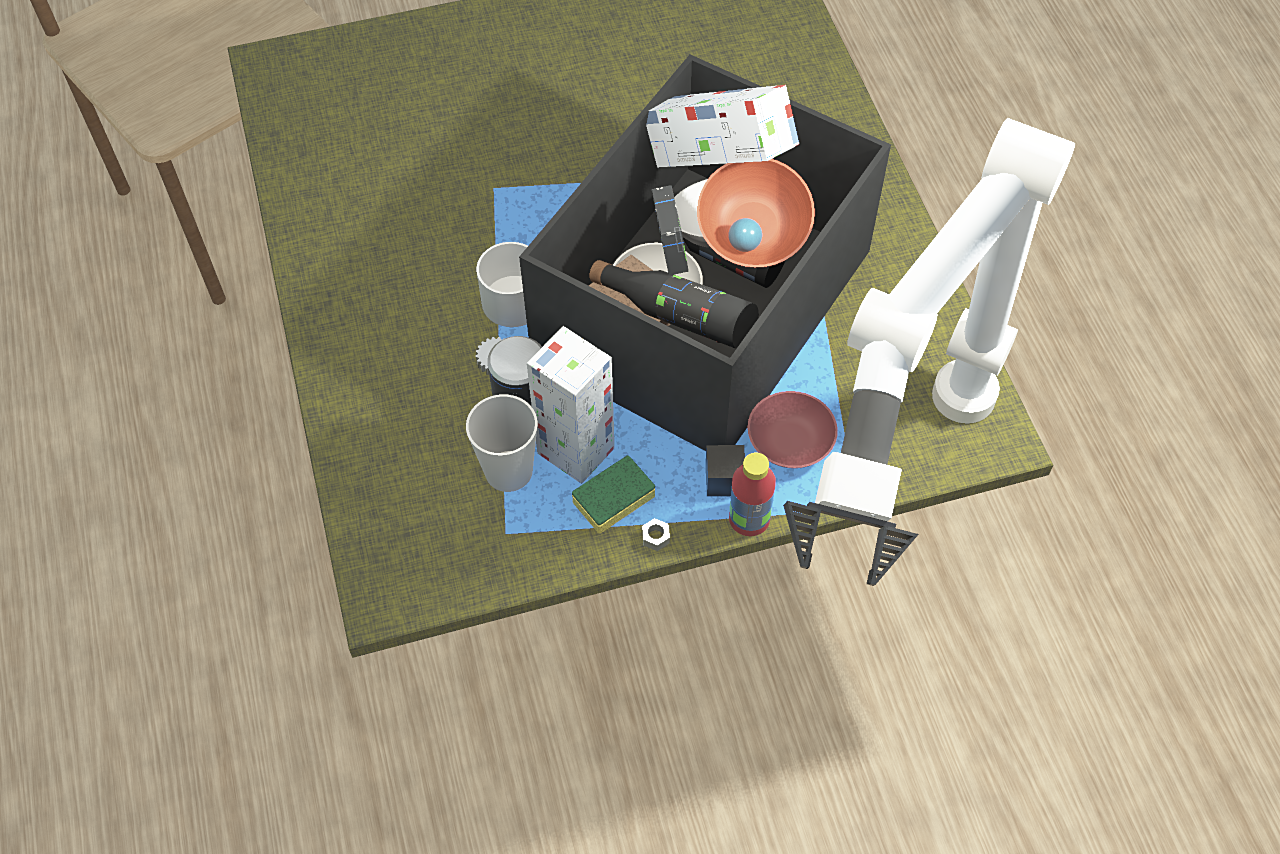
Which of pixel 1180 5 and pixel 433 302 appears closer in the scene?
pixel 433 302

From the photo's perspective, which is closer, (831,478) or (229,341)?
(831,478)

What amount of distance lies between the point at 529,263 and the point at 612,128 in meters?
0.48

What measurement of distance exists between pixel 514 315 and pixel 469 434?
257mm

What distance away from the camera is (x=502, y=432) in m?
1.92

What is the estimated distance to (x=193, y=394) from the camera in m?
2.99

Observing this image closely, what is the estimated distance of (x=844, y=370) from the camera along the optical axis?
2.02 metres

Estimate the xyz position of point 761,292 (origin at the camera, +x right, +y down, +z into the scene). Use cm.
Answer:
(16.7, -18.5, 208.1)

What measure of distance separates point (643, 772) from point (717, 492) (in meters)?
0.85

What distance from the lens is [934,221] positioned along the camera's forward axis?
3.21 m

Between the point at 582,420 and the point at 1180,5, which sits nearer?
the point at 582,420

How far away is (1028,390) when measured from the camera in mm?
2986

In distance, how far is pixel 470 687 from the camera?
266.6 cm

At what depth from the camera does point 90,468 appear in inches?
114.17

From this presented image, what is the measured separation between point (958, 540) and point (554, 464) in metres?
1.13

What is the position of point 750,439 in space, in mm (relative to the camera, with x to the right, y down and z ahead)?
(140, 16, 1927)

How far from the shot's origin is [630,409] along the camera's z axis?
6.498 feet
